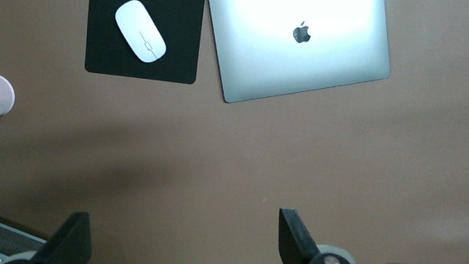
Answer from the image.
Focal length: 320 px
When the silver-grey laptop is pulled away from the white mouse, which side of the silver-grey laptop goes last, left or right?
left
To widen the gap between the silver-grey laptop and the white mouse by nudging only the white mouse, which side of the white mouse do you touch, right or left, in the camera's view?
right
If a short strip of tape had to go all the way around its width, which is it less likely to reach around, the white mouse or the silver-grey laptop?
the silver-grey laptop
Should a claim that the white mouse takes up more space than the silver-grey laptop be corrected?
yes
